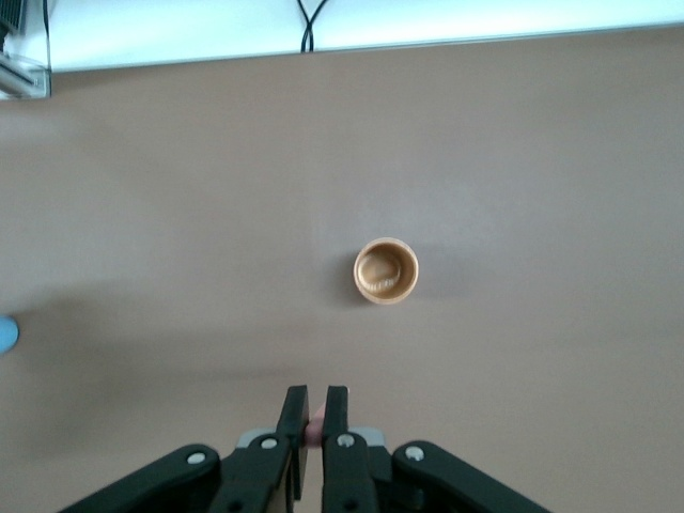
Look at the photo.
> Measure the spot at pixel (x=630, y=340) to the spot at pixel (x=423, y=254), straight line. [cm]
Approximately 34.5 centimetres.
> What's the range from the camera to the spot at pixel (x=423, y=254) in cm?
Approximately 64.3 centimetres.
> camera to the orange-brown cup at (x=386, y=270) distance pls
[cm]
Approximately 61.9 centimetres.
